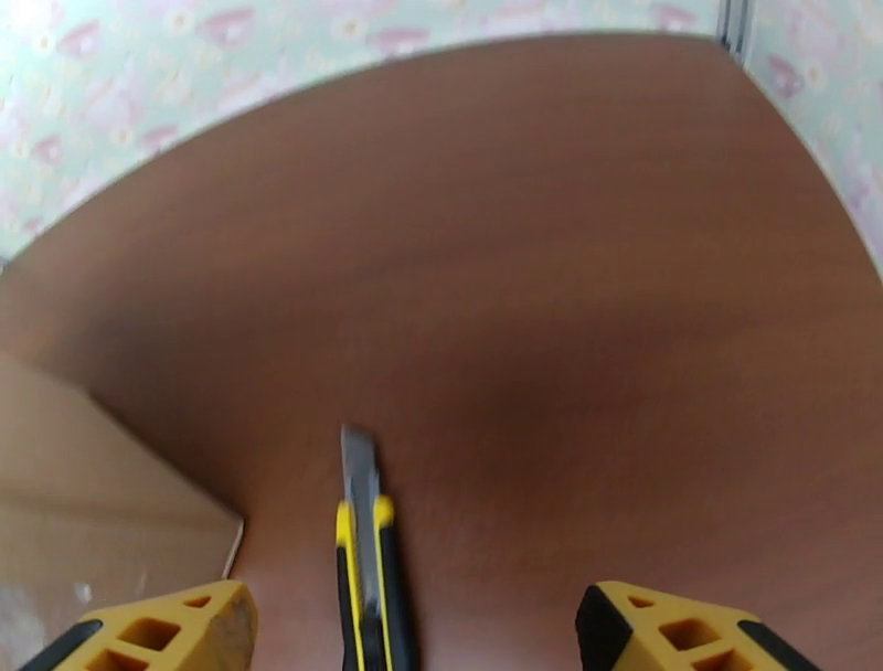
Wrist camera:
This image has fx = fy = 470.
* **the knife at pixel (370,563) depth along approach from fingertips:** 88 mm
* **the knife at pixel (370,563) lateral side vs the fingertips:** left
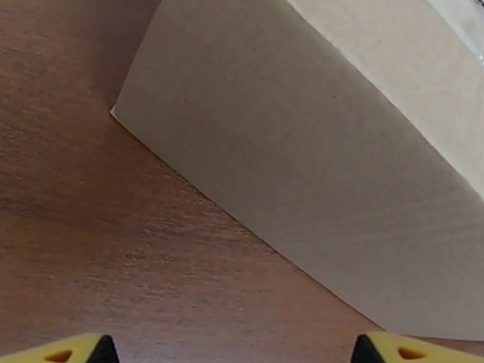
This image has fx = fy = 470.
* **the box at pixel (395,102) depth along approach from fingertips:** 51 mm
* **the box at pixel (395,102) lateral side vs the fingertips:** right
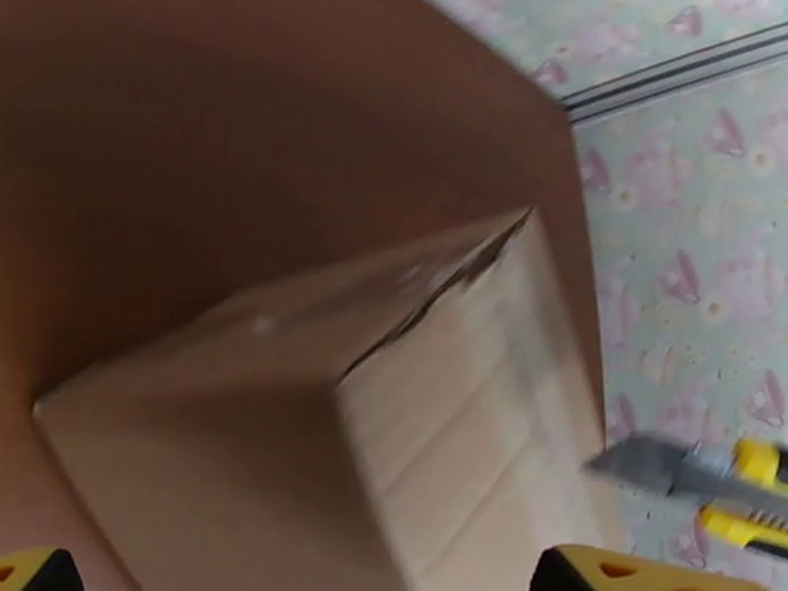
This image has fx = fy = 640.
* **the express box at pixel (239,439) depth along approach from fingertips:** 57 mm
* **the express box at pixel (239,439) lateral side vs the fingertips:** left
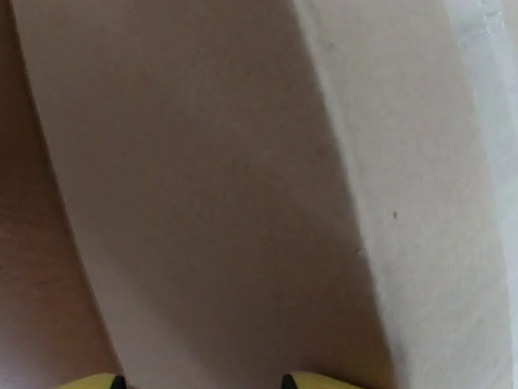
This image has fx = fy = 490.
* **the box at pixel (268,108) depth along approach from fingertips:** 21 mm
